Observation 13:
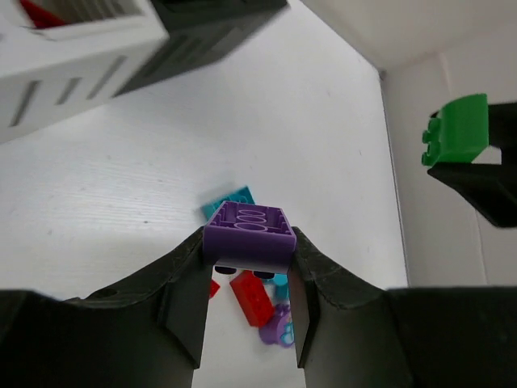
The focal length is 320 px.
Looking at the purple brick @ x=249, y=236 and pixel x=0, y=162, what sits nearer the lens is the purple brick @ x=249, y=236.
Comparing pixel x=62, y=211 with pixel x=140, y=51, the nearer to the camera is pixel x=140, y=51.
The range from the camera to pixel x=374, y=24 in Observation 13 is 0.758 m.
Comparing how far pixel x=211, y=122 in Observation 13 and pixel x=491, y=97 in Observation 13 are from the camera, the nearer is pixel x=211, y=122 in Observation 13.
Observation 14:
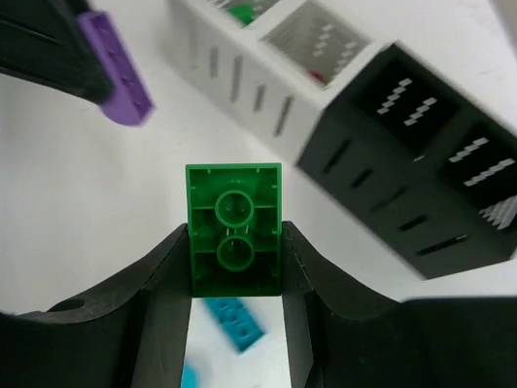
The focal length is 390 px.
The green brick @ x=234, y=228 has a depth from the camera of 0.131 m.
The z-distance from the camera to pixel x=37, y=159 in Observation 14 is 0.408 m.
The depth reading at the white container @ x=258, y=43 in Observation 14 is 0.337 m.
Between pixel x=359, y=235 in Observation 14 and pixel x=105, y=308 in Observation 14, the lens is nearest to pixel x=105, y=308 in Observation 14.
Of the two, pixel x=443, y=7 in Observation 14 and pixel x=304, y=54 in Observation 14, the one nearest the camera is pixel x=304, y=54 in Observation 14.
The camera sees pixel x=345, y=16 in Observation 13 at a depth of 0.731 m.
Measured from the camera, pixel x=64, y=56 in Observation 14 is 0.192 m away.
